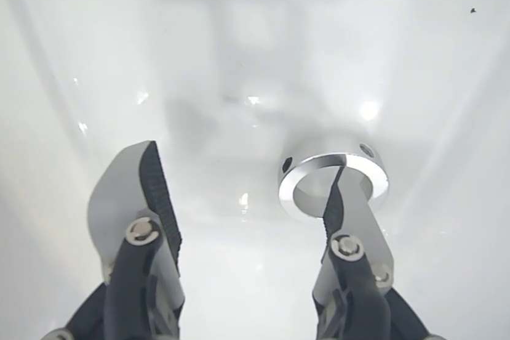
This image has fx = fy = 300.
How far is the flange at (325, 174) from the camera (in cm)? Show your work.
Real span: about 4.7 cm
Edges: (278, 190), (380, 157)
Span in pixels = sqrt((380 - 278)^2 + (190 - 157)^2) = 107 px
Distance from the camera = focal length * real span / span in pixels = 300 * 4.7 / 107 = 13.2 cm
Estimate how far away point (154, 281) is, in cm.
7.5
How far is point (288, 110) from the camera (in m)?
0.13
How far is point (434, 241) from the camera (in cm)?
17.6
